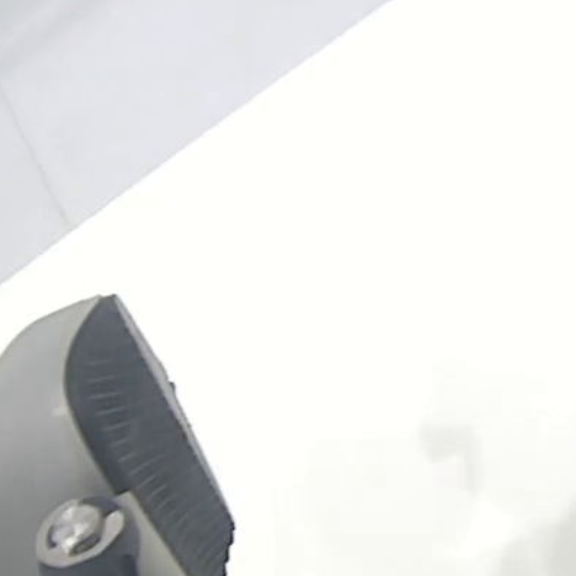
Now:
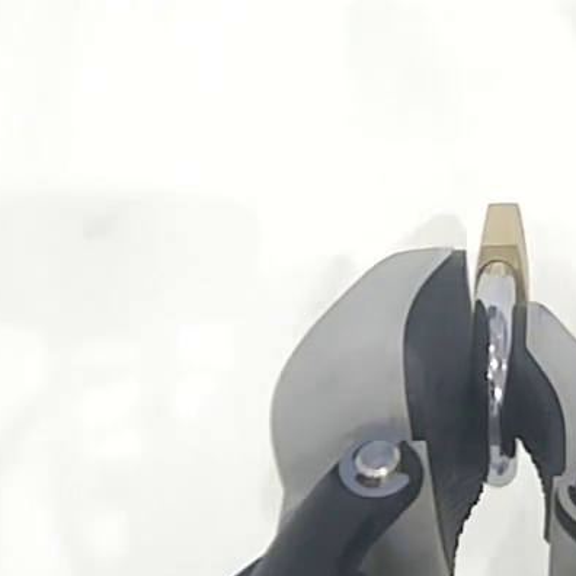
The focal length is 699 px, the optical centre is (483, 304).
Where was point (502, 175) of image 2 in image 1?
out of view
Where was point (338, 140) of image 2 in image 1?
out of view
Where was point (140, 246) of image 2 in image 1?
out of view
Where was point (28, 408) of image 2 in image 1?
out of view
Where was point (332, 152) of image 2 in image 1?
out of view
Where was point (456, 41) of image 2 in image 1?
out of view
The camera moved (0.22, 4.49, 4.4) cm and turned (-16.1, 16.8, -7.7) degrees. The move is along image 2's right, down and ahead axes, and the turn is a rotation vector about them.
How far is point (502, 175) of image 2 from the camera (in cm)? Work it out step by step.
Same point in image 1: out of view, so can't triangulate
Estimated depth ≈ 20.1 cm
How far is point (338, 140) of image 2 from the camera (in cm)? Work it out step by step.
Same point in image 1: out of view, so can't triangulate
Estimated depth ≈ 19.3 cm
